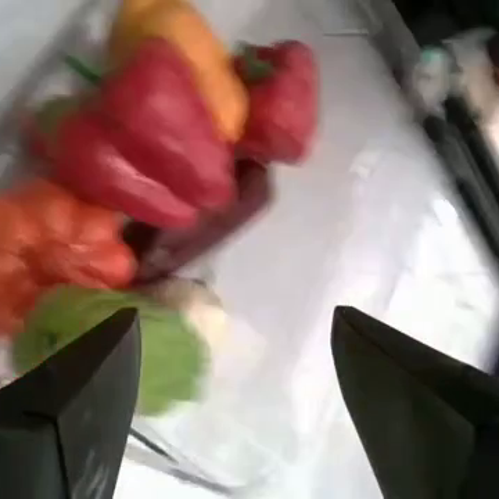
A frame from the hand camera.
The red pepper seen at [277, 67]: how far in front of the fingers, along the direction the hand points? (Unit: inches) Don't use digits.
eight inches

How far should you strafe to line up with the green leafy vegetable? (Unit: inches) Don't use digits.
left: two inches

What's the remaining forward stroke to the green leafy vegetable? (Unit: inches) Don't use digits.
two inches

